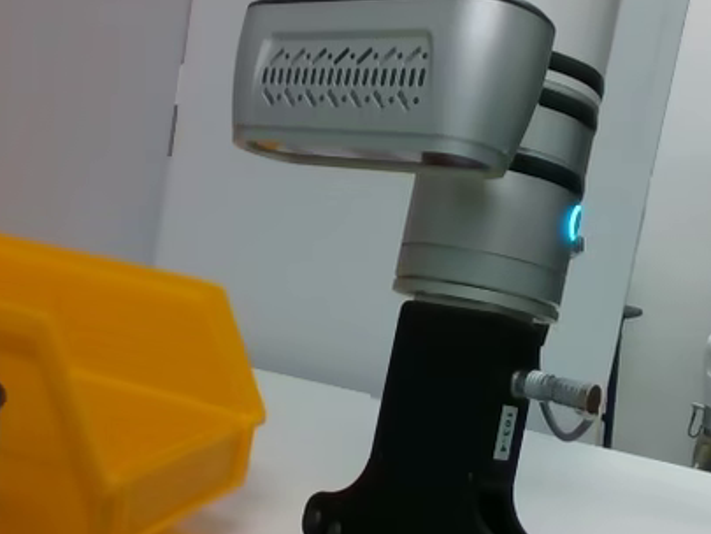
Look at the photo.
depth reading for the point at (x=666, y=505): 696 mm.
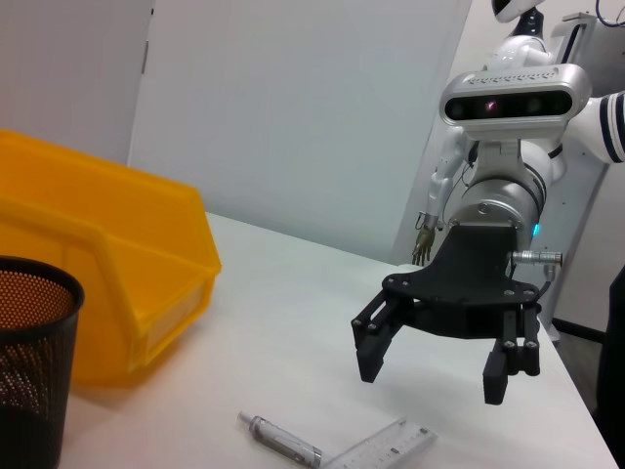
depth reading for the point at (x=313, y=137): 816 mm.
